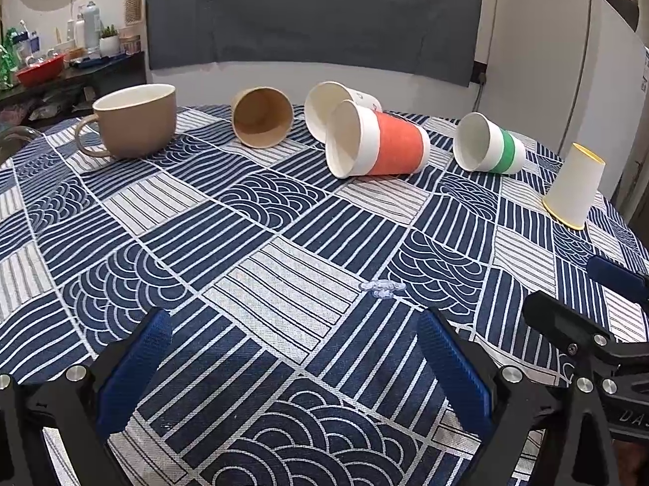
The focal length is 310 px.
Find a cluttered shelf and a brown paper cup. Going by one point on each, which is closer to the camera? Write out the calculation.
Cluttered shelf: at (60, 70), depth ≈ 62.5 cm
Brown paper cup: at (261, 116), depth ≈ 34.5 cm
Depths: 34.5 < 62.5
Answer: brown paper cup
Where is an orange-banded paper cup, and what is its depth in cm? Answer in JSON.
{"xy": [379, 144], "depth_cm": 25.1}
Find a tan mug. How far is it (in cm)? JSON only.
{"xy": [138, 119], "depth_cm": 26.8}
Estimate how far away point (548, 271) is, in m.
0.20
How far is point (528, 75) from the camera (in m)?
0.68
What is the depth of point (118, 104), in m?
0.30
